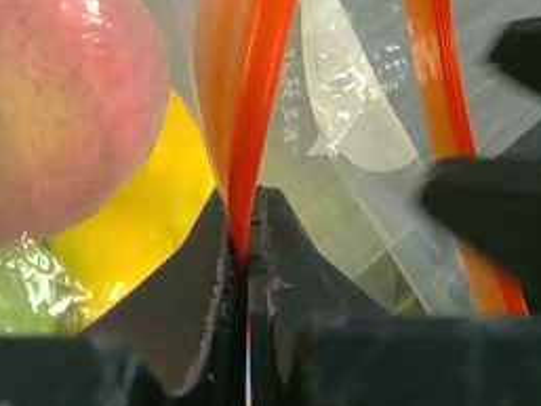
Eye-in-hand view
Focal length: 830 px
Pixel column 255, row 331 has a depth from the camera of 0.087 m.
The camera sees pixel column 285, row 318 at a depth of 0.087 m.
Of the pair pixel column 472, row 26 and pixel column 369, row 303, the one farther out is pixel column 472, row 26.
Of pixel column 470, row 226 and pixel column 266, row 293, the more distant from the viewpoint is pixel column 470, row 226.
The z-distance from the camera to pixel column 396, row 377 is 0.034 m.
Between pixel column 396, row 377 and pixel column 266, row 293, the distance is 0.062 m.
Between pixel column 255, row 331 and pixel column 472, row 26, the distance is 0.466 m.
